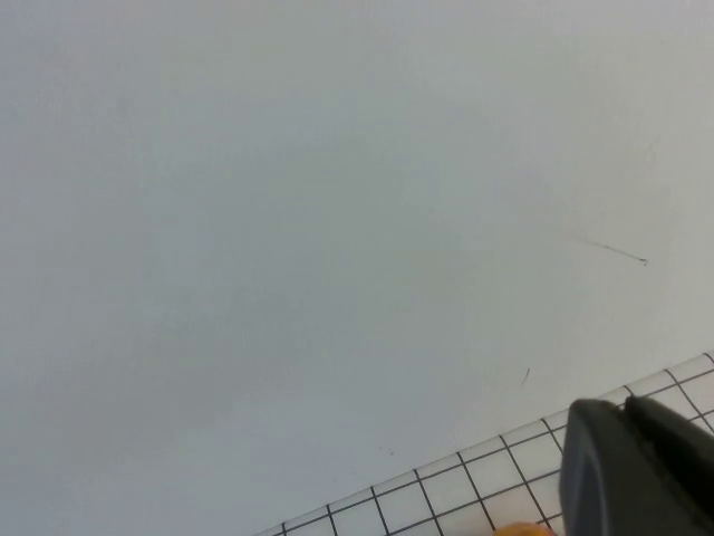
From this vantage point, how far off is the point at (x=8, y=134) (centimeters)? That's 34.8 cm.
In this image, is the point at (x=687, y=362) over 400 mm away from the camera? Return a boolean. True
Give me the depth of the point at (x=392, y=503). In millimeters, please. Somewhere near 709 mm.
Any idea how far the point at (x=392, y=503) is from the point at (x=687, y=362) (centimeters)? Roughly 35.6 cm in a straight line.
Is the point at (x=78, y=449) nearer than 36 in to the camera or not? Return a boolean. True
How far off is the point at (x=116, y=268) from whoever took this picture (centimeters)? The camera is 41.9 cm from the point at (x=116, y=268).
